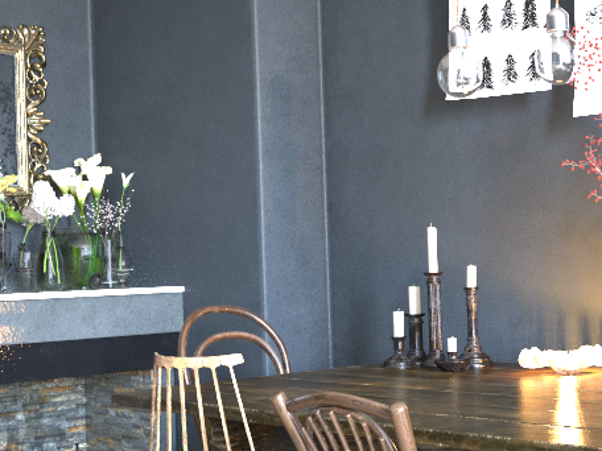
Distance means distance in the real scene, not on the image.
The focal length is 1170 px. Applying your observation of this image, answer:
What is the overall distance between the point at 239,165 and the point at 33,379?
3.36 feet

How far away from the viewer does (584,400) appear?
246 cm

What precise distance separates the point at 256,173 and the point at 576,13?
129cm

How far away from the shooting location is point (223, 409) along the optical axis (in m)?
2.62

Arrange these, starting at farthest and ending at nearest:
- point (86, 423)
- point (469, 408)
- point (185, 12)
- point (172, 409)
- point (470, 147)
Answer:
1. point (86, 423)
2. point (185, 12)
3. point (470, 147)
4. point (172, 409)
5. point (469, 408)

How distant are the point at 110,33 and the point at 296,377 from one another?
84.4 inches

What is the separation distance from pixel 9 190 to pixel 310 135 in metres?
1.22

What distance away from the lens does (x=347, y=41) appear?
416 cm

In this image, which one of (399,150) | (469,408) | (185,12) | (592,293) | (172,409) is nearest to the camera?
(469,408)

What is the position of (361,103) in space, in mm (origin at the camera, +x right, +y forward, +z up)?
(212, 4105, 428)

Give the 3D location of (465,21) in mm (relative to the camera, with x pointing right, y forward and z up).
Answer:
(507, 3599, 628)

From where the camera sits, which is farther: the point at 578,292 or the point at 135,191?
the point at 135,191

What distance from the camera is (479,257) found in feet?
12.1

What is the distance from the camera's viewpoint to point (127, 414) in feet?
14.8

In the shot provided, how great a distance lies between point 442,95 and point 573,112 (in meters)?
0.63

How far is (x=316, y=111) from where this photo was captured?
4242mm

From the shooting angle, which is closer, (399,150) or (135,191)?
(399,150)

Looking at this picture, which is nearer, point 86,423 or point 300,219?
point 300,219

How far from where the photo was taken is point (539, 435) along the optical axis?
6.54 ft

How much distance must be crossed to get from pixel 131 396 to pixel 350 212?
4.76 ft

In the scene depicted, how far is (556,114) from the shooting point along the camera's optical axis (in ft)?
11.3

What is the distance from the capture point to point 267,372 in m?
4.04

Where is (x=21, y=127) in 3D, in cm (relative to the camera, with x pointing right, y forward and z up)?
(-110, 467, 39)
